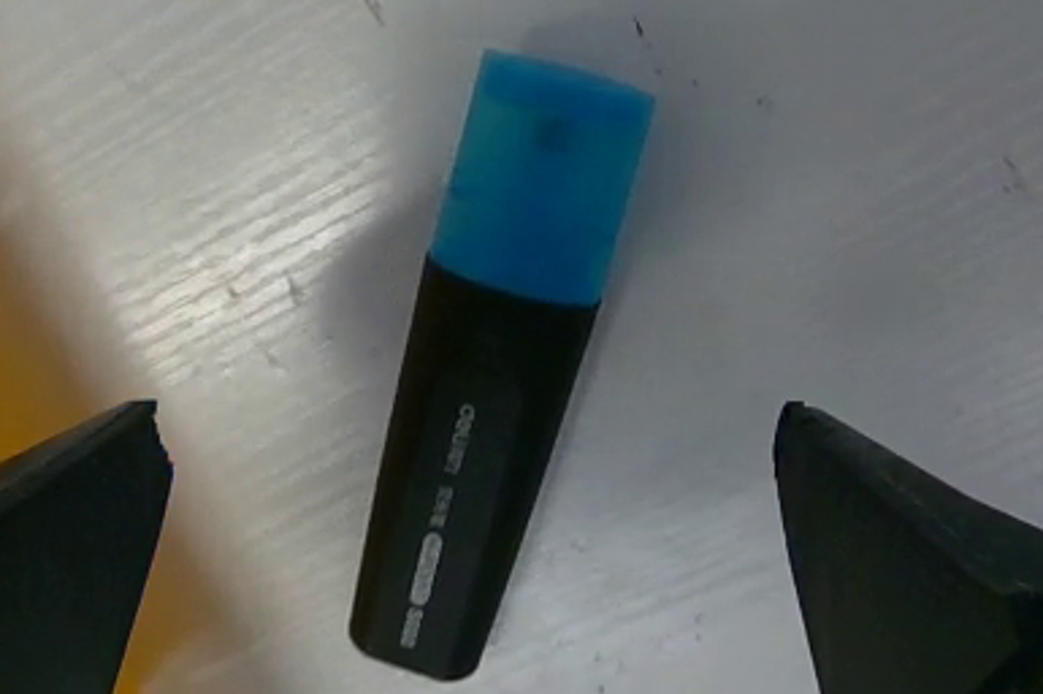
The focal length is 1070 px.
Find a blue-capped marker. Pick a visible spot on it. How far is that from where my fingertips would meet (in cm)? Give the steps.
Where the fingertips would meet: at (466, 433), depth ≈ 14.9 cm
Blue-capped marker: at (554, 134), depth ≈ 14.9 cm
Ahead = object depth - fingertip depth = 14.9 - 14.9 = 0.0 cm
Right of the fingertips ≈ 1.2 cm
Down from the fingertips ≈ -4.2 cm
Total distance = √(ahead² + right² + down²) = √(0.0² + 1.2² + (-4.2)²) = 4.4 cm
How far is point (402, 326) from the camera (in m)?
0.177
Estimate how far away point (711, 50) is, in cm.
15.8
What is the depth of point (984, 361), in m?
0.163
